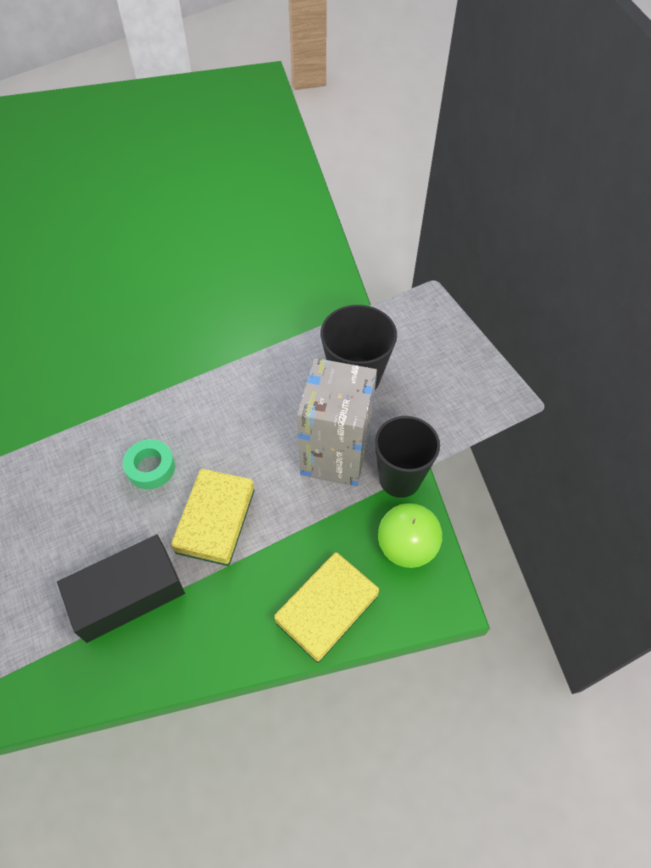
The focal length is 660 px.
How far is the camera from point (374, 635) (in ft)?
2.207

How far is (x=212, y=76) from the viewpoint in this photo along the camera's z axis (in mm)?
1206

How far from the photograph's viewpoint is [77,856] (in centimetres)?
119.0

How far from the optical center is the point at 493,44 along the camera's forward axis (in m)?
1.128

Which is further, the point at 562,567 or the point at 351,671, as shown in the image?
the point at 351,671

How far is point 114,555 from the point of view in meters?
0.672

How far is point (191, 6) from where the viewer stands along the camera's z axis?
107.38 inches

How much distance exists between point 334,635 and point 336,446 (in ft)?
0.626

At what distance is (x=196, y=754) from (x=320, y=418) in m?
0.925

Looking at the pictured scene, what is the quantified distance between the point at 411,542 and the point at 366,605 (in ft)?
0.262

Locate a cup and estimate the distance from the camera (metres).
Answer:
(359,337), 0.830 metres

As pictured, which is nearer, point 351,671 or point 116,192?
point 116,192

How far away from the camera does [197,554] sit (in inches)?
27.58

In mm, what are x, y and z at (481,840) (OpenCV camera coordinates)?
(285, 744, 1205)

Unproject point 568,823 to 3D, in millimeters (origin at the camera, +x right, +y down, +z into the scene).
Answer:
(450, 722, 1220)

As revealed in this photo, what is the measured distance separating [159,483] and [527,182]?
0.797m

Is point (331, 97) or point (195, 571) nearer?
point (195, 571)

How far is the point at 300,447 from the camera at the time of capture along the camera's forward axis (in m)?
0.714
